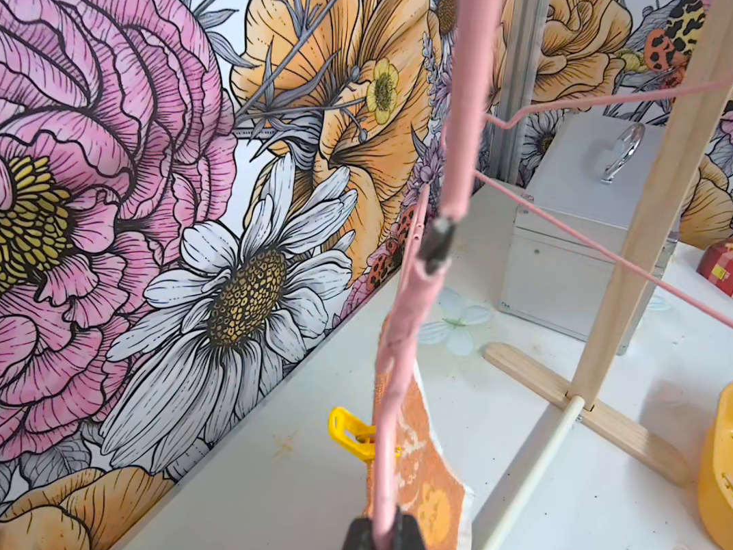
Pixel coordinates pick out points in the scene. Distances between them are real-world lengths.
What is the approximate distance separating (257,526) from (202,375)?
0.467 feet

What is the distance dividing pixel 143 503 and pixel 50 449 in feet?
0.447

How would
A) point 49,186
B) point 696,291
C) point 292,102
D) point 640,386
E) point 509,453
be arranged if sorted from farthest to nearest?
point 696,291, point 640,386, point 509,453, point 292,102, point 49,186

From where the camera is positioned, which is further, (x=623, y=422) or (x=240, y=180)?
(x=623, y=422)

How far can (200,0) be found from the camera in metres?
0.320

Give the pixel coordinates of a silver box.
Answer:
[565,278]

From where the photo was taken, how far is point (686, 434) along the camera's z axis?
0.461 m

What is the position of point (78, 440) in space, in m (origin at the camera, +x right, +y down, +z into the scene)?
(-0.224, 0.122, 0.370)

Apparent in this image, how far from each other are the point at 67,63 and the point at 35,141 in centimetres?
4.5

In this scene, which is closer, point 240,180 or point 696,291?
point 240,180

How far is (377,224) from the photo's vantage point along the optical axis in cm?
60.3

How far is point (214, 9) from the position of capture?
33.0 cm

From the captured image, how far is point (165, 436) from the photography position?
0.445 metres

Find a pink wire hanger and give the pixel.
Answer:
(459, 100)

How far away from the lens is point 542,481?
1.444 feet

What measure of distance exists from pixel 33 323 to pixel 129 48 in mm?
176

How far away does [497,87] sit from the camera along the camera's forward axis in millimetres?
753

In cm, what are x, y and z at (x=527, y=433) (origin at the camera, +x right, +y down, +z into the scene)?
(17.2, 15.8, 47.7)

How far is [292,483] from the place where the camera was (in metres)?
0.457
